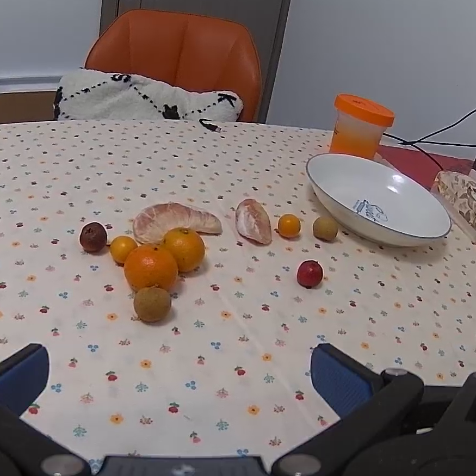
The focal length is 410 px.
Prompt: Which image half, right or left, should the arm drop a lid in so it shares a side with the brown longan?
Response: left

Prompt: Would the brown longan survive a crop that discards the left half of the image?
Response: no

